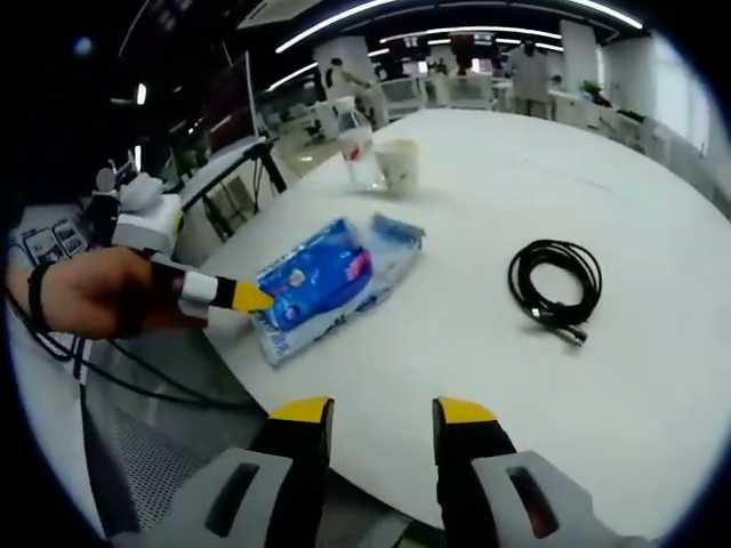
the spot at pixel 516,138 camera range (inches): 19.2
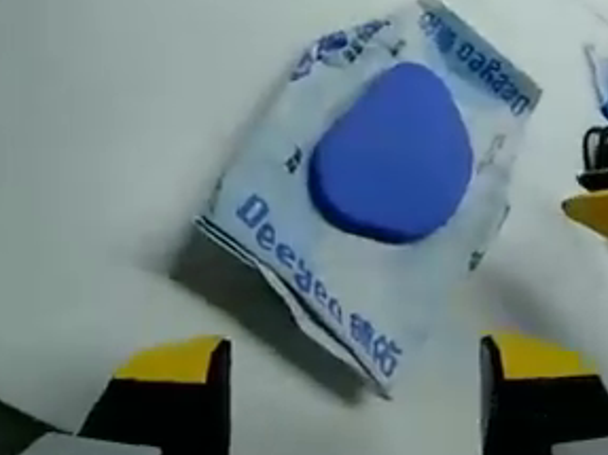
the spot at pixel 265,144 camera range (inches): 7.1
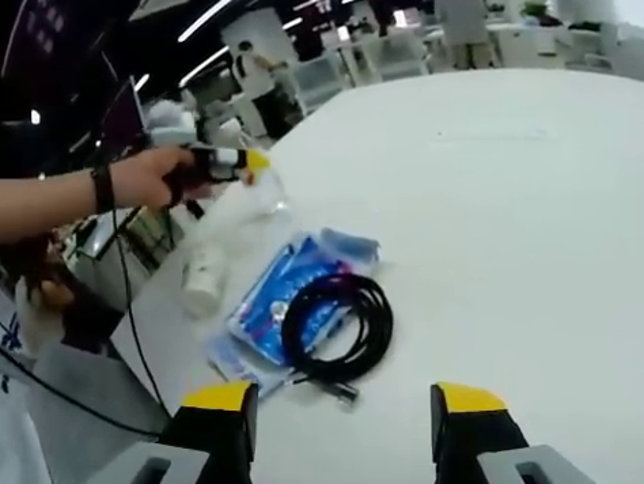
the spot at pixel 224,366 camera range (inches): 10.6
